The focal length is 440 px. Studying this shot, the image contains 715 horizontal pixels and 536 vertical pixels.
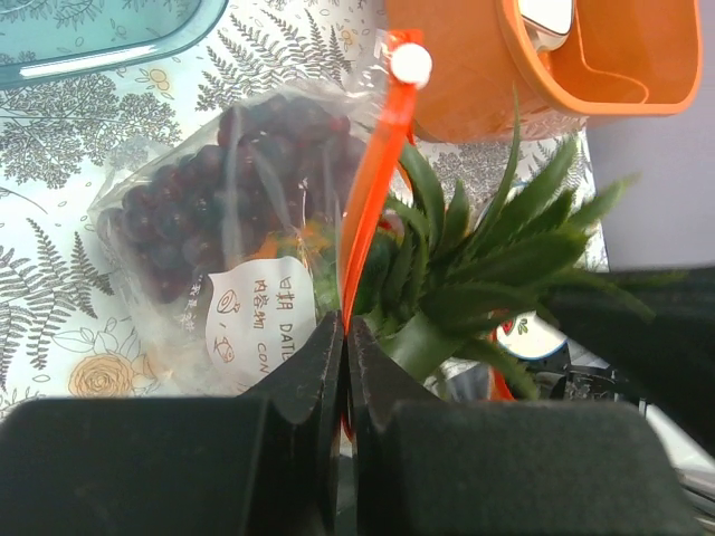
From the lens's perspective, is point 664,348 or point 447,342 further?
point 447,342

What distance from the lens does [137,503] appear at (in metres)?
0.029

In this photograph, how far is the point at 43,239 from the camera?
0.290 meters

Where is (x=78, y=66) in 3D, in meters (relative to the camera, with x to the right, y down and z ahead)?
(-0.189, -0.144, 0.303)

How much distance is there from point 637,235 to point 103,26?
2.257 ft

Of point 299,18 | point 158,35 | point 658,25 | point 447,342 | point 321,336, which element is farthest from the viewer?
point 658,25

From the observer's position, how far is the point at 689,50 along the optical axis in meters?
0.420

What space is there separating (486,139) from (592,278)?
326 mm

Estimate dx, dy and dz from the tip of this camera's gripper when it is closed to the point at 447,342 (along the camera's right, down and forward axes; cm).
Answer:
(3.9, 0.9, 1.7)

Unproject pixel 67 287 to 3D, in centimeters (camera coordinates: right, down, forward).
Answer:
(-19.2, 1.1, 29.6)

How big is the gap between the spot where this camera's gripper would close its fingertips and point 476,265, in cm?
5.4

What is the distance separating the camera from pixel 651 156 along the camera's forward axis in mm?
589

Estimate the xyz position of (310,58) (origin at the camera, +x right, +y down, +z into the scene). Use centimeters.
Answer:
(-3.5, -19.3, 39.4)

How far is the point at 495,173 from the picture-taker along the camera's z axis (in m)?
0.513

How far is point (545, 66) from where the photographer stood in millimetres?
527

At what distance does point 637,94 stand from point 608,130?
0.196m

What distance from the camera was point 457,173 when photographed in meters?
0.482

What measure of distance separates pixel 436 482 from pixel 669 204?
0.712 m

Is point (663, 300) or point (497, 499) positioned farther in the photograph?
point (663, 300)

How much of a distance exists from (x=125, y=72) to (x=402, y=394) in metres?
0.339

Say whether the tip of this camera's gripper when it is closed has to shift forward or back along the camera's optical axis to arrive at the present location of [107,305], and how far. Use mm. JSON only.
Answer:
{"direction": "forward", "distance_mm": 159}

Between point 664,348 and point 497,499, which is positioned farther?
point 664,348

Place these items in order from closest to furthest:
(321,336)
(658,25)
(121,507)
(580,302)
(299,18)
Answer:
(121,507) < (321,336) < (580,302) < (299,18) < (658,25)

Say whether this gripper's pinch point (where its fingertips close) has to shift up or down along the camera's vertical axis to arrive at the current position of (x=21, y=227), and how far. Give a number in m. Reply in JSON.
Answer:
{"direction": "up", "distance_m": 0.047}

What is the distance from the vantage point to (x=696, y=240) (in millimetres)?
573

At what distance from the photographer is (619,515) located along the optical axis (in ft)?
0.094
